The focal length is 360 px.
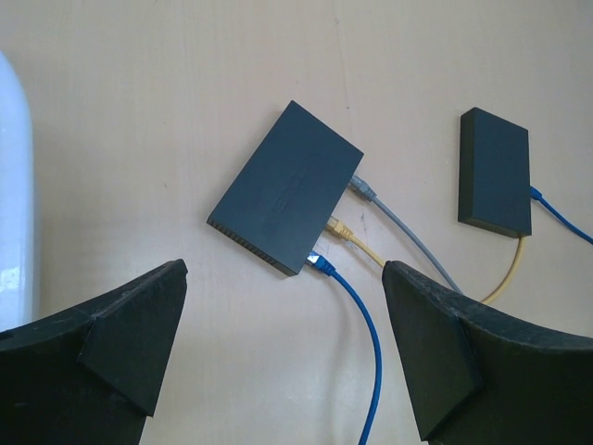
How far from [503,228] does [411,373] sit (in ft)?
1.31

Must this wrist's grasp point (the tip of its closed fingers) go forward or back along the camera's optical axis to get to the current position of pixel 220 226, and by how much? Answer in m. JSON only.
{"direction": "forward", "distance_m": 0.183}

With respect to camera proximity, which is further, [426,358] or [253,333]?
[253,333]

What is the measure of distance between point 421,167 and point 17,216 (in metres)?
0.41

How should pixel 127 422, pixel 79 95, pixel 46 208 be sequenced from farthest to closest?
pixel 79 95, pixel 46 208, pixel 127 422

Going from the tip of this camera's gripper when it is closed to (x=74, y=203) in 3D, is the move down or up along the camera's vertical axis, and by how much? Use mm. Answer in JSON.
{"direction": "up", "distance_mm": 38}

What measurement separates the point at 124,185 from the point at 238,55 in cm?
19.2

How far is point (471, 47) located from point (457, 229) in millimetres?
291

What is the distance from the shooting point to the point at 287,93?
411 mm

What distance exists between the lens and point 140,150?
1.121 feet

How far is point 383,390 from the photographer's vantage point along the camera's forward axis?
37.4 cm

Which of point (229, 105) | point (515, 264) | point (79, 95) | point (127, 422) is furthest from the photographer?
point (515, 264)

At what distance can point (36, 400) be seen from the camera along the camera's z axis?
0.07m

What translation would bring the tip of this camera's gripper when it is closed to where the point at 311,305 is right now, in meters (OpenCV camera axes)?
(0.019, 0.062, 0.218)

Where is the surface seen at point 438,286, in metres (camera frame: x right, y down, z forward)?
(0.043, 0.018, 0.111)

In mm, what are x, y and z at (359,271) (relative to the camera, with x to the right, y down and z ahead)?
(66, 47, 394)

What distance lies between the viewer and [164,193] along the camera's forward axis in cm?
34.1

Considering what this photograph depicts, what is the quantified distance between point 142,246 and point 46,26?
0.23 metres

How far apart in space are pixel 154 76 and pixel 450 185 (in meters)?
0.37

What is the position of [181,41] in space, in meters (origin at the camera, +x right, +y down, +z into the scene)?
(-0.125, -0.197, 0.380)

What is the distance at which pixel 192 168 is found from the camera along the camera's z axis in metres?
0.35

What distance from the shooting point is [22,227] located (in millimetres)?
181

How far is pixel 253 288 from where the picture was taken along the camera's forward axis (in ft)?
1.15

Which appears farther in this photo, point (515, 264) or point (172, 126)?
point (515, 264)

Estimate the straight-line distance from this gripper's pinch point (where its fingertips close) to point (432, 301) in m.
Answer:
0.07

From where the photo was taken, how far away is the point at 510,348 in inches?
2.48

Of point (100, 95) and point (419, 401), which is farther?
point (100, 95)
